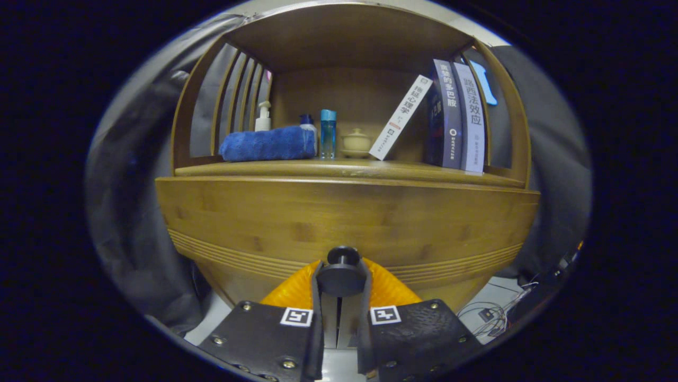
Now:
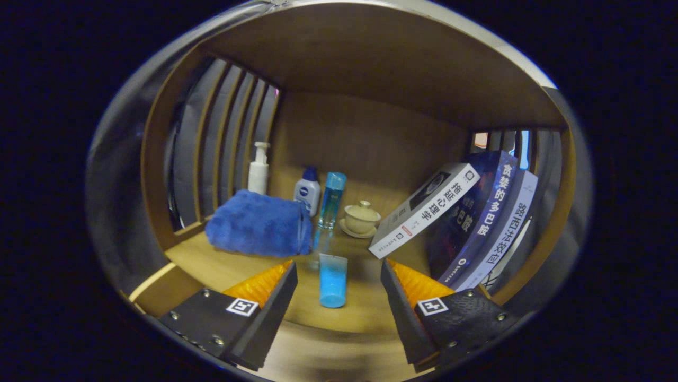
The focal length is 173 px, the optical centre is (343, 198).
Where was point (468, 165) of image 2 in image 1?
[420, 75]
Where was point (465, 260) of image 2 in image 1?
[454, 130]
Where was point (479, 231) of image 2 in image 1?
[448, 104]
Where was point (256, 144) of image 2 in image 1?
[260, 105]
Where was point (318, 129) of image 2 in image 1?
[307, 93]
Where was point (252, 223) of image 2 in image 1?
[264, 132]
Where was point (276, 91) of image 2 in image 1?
[270, 73]
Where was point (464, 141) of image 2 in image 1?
hidden
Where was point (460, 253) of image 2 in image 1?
[445, 126]
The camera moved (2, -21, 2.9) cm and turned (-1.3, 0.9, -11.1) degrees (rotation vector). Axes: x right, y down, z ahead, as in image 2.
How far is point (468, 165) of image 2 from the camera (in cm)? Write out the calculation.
Same point in image 1: (420, 75)
Lens distortion: too large to triangulate
Estimated depth ≈ 21.7 cm
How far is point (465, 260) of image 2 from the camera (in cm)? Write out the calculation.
Same point in image 1: (454, 130)
Lens distortion: too large to triangulate
Estimated depth ≈ 20.3 cm
